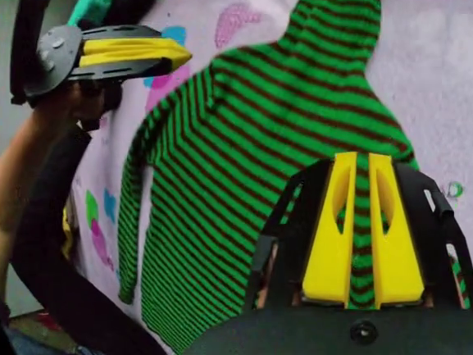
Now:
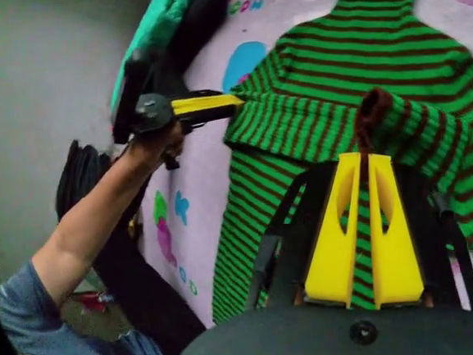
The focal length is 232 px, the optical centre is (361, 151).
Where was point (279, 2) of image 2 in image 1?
out of view
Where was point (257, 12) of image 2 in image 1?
out of view
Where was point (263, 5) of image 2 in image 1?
out of view
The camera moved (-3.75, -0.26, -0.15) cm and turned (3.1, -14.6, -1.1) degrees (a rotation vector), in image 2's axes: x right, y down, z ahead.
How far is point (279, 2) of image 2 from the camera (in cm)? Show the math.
In image 1: out of view, so can't triangulate
Depth ~ 42.4 cm
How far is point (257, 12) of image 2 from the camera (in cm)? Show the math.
In image 1: out of view, so can't triangulate
Depth ~ 45.1 cm
